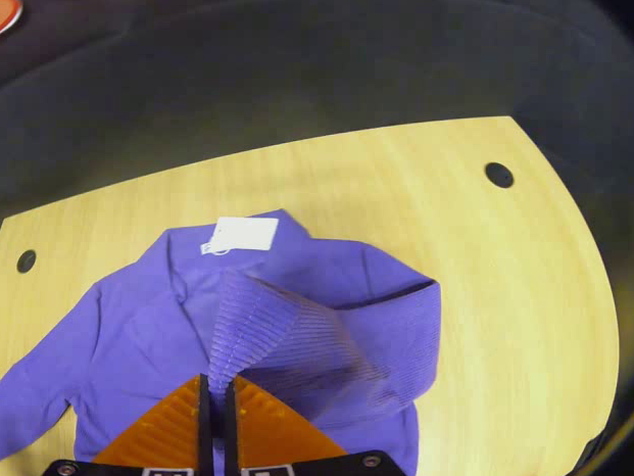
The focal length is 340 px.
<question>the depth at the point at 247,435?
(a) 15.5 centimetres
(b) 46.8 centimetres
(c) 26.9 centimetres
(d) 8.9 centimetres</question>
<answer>(d) 8.9 centimetres</answer>
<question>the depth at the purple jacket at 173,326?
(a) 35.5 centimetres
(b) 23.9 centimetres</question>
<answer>(a) 35.5 centimetres</answer>
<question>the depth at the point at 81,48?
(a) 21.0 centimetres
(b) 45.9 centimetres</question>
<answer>(a) 21.0 centimetres</answer>
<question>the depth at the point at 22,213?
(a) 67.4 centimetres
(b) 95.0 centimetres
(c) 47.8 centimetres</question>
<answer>(c) 47.8 centimetres</answer>
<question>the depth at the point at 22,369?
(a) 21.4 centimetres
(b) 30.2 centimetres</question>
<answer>(b) 30.2 centimetres</answer>
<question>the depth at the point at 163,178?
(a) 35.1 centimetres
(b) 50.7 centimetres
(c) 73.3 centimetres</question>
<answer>(b) 50.7 centimetres</answer>
